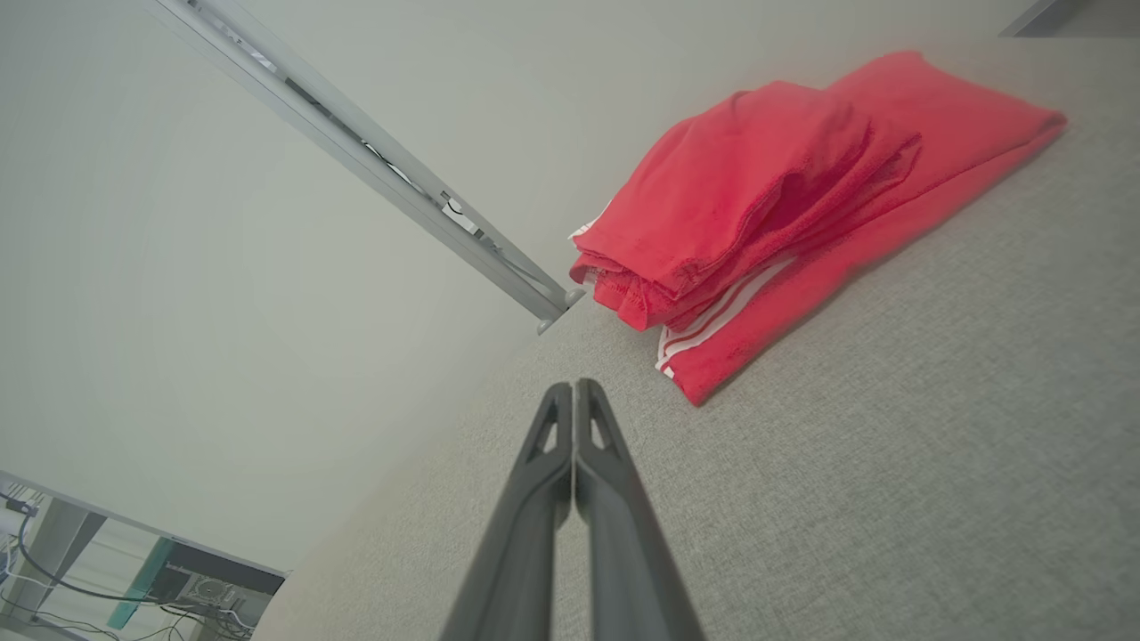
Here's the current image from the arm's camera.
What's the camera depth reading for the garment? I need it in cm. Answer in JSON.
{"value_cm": 22.5}
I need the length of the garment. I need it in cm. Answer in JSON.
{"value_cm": 22.6}
